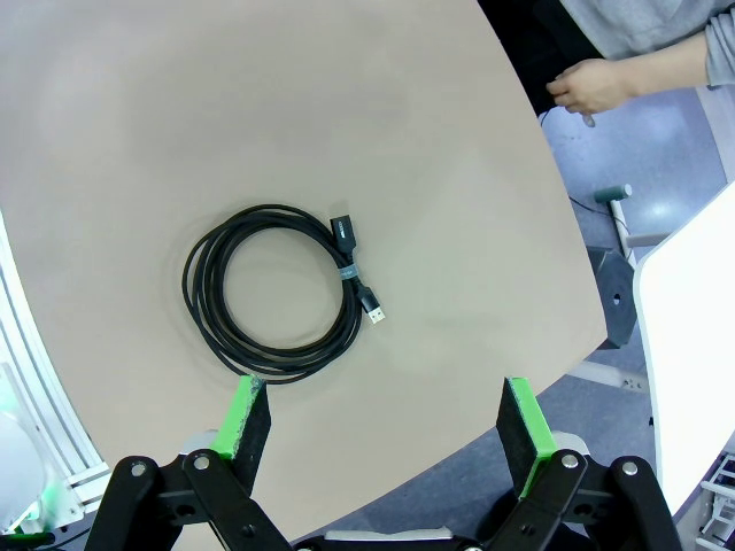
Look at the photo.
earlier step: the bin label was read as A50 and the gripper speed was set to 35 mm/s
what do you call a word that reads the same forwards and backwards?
it's called a palindrome.
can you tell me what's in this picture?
a coiled black usb cable lies on a beige table in front of two green-tipped gripper fingers, with a person's arm and a white surface off to the right.
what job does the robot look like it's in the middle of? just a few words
probably getting ready to grasp something on the table
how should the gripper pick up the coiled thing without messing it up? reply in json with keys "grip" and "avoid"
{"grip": "close gently around the bundled strands near the tie", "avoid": "pulling on the connectors or a single loose strand"}
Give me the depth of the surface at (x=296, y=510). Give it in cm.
roughly 37.3 cm
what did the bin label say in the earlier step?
the bin label said A50.
